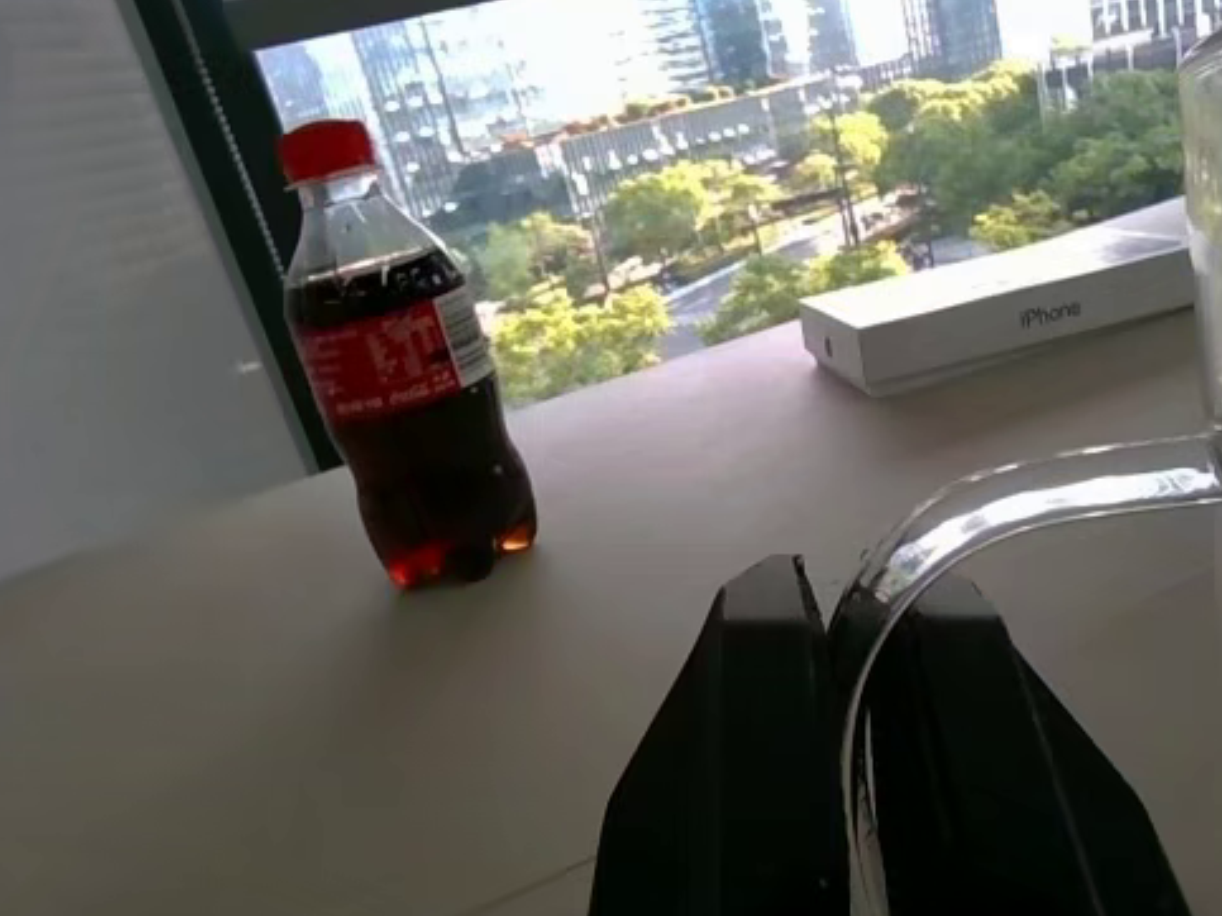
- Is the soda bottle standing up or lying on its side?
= The soda bottle is standing upright.
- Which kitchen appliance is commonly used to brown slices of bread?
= A toaster
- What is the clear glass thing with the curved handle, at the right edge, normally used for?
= Holding drinks
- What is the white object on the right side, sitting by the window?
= It is a white iPhone box.
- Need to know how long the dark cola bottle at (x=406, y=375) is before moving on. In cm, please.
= 15.6
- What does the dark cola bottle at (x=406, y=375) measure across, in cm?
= 5.7
